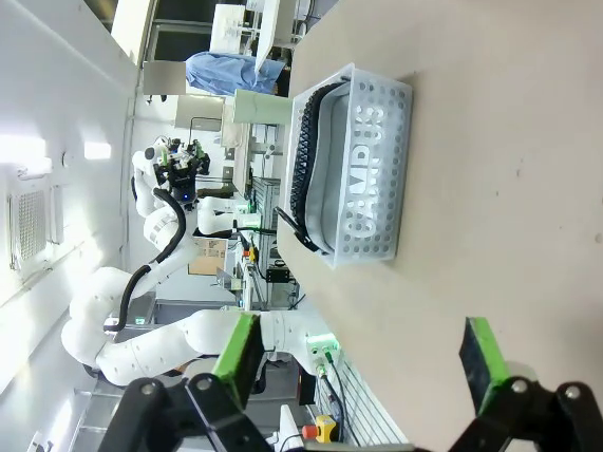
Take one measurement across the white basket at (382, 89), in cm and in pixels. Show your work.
Actual size ~ 19.8 cm
Edge pixels: (335, 266), (355, 69)
Size in the image = sqrt((355 - 335)**2 + (266 - 69)**2) = 198 px
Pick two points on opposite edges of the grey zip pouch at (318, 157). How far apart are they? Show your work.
Actual size ~ 17.0 cm
Edge pixels: (311, 239), (325, 86)
Size in the image = sqrt((325 - 311)**2 + (239 - 86)**2) = 154 px
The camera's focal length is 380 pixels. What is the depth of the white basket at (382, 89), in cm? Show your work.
Distance from the camera = focal length * actual size / size in the image = 380 * 19.8 / 198 = 38.0 cm
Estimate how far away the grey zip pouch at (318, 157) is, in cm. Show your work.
Distance from the camera = focal length * actual size / size in the image = 380 * 17.0 / 154 = 41.9 cm
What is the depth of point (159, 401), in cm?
8.2
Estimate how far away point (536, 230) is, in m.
0.237
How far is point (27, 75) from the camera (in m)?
2.227
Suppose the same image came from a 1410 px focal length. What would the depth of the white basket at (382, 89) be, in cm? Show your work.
Distance from the camera = focal length * actual size / size in the image = 1410 * 19.8 / 198 = 141.0 cm
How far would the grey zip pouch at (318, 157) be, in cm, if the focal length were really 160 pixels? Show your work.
Distance from the camera = focal length * actual size / size in the image = 160 * 17.0 / 154 = 17.7 cm
